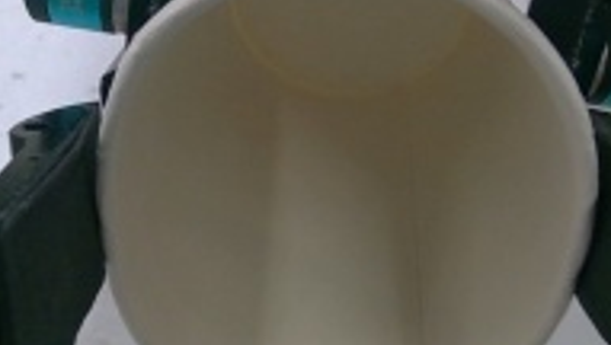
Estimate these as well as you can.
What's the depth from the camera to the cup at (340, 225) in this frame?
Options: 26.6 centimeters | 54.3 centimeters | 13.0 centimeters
13.0 centimeters
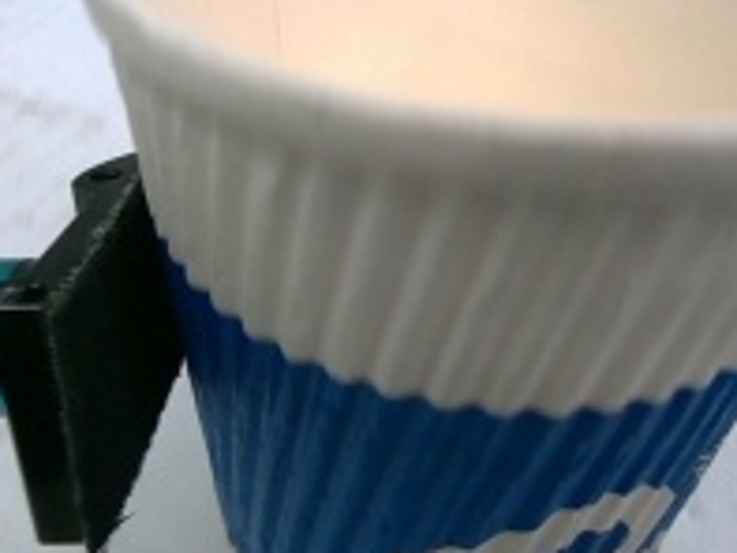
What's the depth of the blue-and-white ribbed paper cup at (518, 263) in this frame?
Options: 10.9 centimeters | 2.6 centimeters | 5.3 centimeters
5.3 centimeters
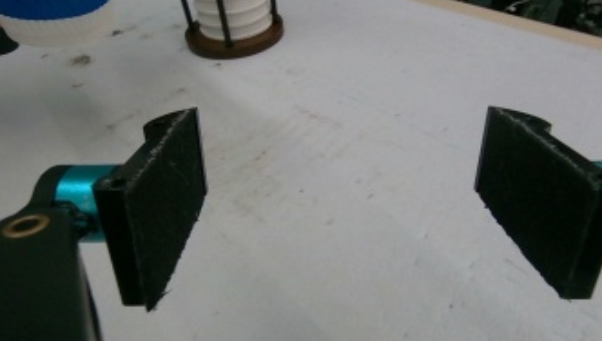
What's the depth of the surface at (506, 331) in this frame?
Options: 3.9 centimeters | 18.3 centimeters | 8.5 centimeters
18.3 centimeters
